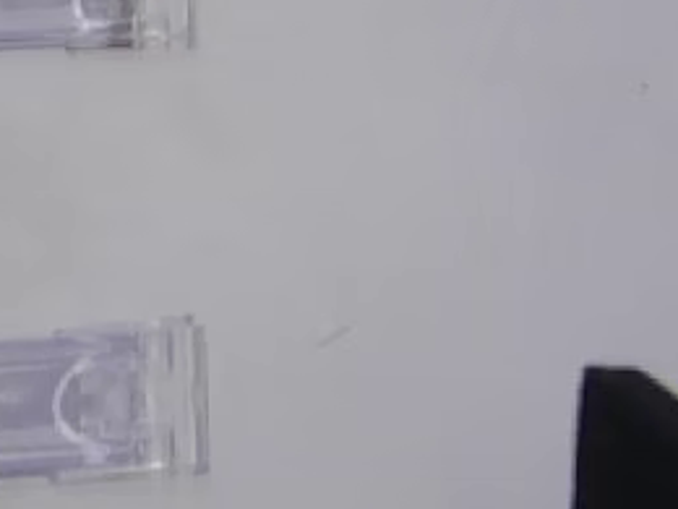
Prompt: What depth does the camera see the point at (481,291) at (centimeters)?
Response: around 33.8 cm

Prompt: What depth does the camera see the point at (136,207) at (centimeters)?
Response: around 34.2 cm

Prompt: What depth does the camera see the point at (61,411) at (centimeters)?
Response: around 31.6 cm

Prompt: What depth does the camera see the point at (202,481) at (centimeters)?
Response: around 31.1 cm

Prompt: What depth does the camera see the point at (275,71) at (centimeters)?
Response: around 36.4 cm

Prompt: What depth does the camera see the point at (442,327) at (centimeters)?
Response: around 33.3 cm

